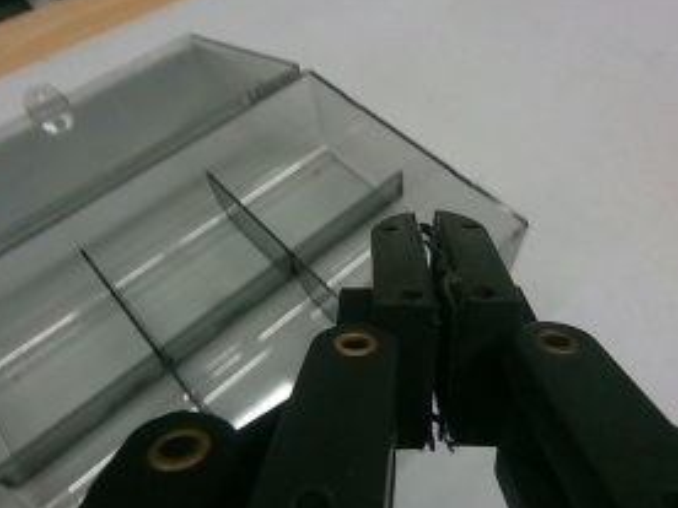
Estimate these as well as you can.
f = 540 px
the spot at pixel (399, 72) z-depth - 301 millimeters
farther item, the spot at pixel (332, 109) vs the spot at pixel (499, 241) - the spot at pixel (332, 109)
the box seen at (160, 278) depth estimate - 234 millimeters
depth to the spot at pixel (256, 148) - 259 millimeters
